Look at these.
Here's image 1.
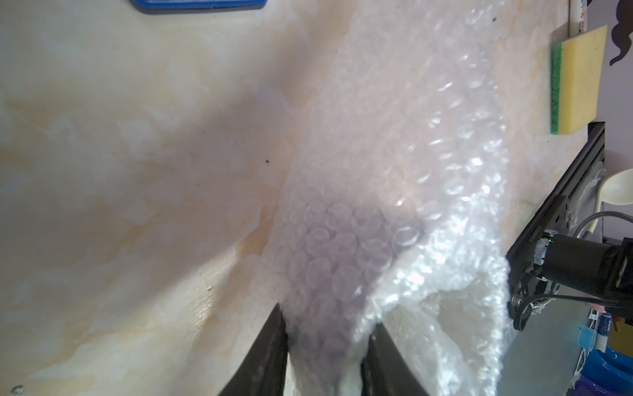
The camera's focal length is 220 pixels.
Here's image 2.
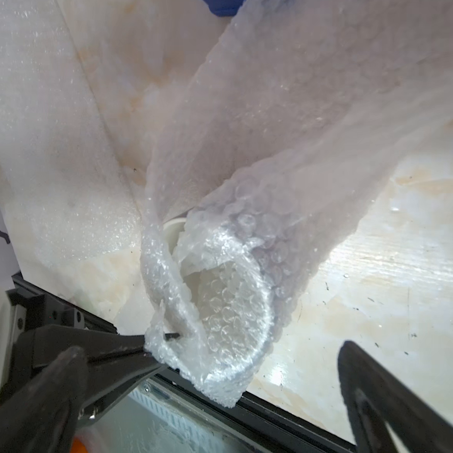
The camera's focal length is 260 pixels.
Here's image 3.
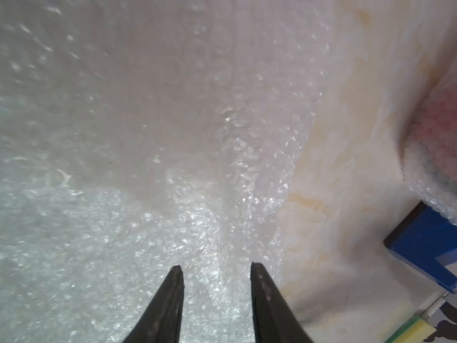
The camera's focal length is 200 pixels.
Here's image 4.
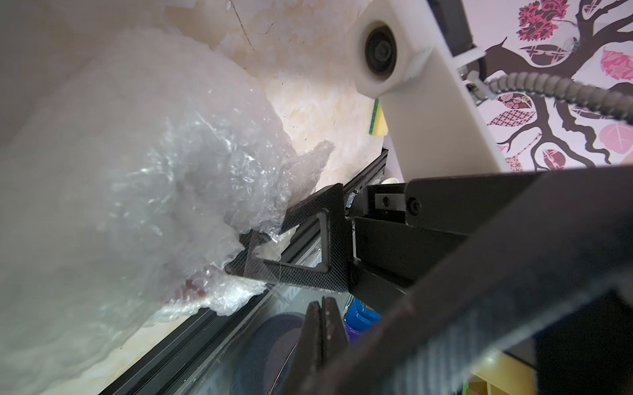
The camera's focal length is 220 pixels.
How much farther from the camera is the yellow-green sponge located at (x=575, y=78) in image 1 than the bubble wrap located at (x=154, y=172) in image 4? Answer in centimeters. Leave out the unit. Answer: 22.1
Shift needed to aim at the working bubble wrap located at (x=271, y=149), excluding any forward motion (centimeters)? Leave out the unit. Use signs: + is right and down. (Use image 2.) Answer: 4.3, -4.1
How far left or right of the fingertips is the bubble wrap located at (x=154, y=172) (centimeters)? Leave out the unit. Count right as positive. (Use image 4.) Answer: -4.8
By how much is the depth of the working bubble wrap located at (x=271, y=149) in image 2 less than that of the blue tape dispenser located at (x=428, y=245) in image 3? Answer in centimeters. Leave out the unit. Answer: 3.6
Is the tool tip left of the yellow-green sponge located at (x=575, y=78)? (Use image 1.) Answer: yep
